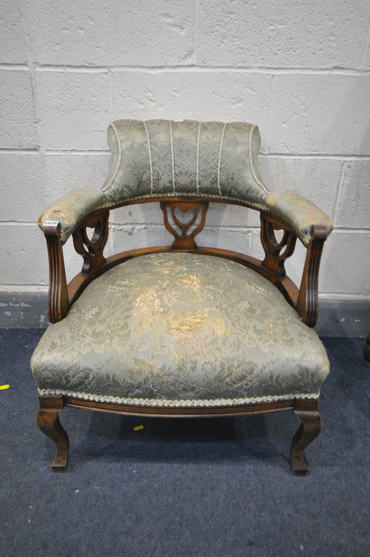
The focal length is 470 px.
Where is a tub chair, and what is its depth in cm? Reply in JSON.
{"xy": [181, 292], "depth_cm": 102.4}
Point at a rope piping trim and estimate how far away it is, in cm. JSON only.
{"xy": [176, 402], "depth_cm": 94.0}
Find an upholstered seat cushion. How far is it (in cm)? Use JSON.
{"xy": [180, 338], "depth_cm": 93.0}
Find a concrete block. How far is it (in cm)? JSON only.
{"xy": [193, 96], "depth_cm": 131.3}
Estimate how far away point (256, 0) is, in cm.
121.2
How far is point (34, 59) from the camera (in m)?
1.28
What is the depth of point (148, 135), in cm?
117.4
